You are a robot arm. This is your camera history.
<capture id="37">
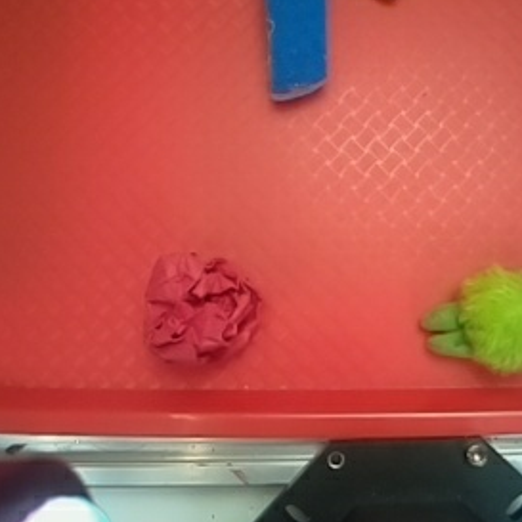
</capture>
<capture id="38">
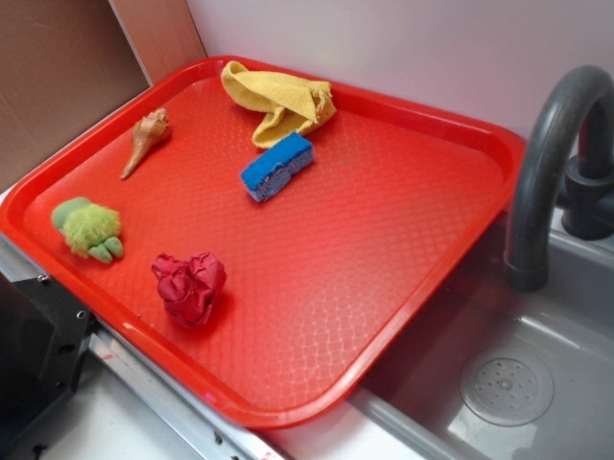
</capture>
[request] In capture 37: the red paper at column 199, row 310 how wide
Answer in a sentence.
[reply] The estimated width of the red paper at column 199, row 310 is 4.6 cm.
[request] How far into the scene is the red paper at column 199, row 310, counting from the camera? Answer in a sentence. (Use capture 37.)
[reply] The z-distance from the camera to the red paper at column 199, row 310 is 24.5 cm.
